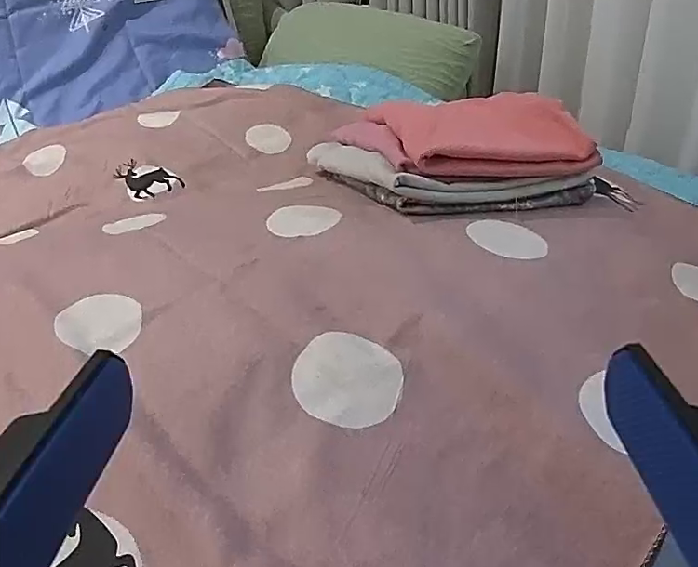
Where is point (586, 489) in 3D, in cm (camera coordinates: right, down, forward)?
(12.9, 11.9, 28.6)

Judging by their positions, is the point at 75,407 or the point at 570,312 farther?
the point at 570,312

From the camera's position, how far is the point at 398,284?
42.1cm

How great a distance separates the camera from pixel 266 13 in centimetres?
146.3

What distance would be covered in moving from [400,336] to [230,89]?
682mm

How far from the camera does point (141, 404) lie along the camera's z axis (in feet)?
1.10

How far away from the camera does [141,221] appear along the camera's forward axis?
559 millimetres

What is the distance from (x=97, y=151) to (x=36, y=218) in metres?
0.16

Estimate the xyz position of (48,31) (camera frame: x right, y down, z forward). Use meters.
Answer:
(-0.649, -0.508, 1.013)

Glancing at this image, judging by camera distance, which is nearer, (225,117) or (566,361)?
(566,361)

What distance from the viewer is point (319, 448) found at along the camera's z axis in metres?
0.32

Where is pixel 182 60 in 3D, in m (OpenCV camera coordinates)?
(-0.367, -0.472, 1.142)

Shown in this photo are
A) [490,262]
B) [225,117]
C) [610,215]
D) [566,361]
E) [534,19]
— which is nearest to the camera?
[566,361]

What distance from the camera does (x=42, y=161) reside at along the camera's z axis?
0.74 m

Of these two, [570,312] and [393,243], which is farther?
[393,243]

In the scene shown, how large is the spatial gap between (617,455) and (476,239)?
0.738ft

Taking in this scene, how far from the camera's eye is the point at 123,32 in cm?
109.6

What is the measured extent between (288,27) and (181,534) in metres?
1.25

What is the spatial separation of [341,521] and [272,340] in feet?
0.46

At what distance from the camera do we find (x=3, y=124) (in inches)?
37.40

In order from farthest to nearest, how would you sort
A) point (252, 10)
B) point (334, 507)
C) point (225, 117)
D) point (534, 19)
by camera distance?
point (252, 10), point (534, 19), point (225, 117), point (334, 507)

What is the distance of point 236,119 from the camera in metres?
0.85

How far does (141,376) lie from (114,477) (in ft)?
0.28
